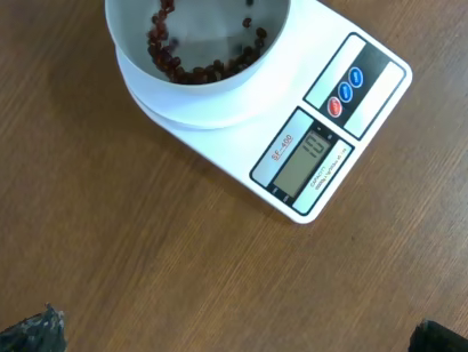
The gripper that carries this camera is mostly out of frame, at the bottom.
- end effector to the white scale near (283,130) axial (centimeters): 21.4
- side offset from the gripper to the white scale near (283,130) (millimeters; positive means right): 32
